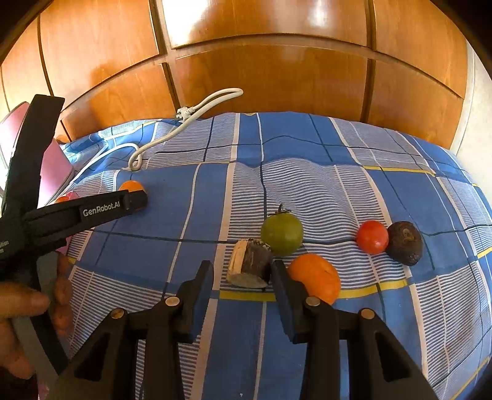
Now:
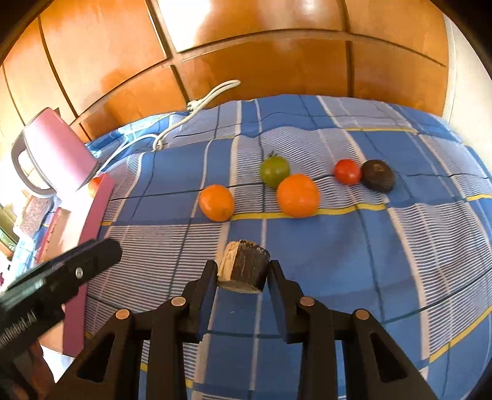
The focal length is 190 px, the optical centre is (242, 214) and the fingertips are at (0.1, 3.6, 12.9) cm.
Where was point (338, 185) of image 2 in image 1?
[359, 254]
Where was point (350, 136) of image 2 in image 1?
[369, 177]
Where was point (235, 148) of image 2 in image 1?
[230, 181]
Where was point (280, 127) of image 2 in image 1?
[288, 158]
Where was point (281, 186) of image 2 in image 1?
[294, 266]
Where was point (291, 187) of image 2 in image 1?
[308, 272]
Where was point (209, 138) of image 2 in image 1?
[198, 161]
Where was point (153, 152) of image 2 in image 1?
[129, 172]
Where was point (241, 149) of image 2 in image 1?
[238, 184]
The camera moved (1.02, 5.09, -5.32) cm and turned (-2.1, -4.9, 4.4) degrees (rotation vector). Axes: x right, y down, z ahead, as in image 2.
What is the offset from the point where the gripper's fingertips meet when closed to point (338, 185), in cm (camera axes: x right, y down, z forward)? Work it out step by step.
Same point in image 1: (359, 254)
Lens distortion: too large to triangulate
Estimated depth: about 18.1 cm
Right of the camera: about 10.2 cm
Down from the camera: about -3.1 cm
From the fingertips = (right, down, depth) - fingertips = (10.2, -3.1, 18.1) - (0.1, 3.6, 12.9) = (10.1, -6.7, 5.2) cm
If I closed now, would that point be between the fingertips? no
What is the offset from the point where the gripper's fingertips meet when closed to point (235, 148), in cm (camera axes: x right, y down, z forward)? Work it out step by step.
Same point in image 1: (230, 181)
Lens distortion: too large to triangulate
Estimated depth: about 25.1 cm
Right of the camera: about -0.9 cm
Down from the camera: about -9.2 cm
From the fingertips = (right, down, depth) - fingertips = (-0.9, -9.2, 25.1) - (0.1, 3.6, 12.9) = (-1.0, -12.8, 12.2) cm
If I closed now, would that point be between the fingertips? no
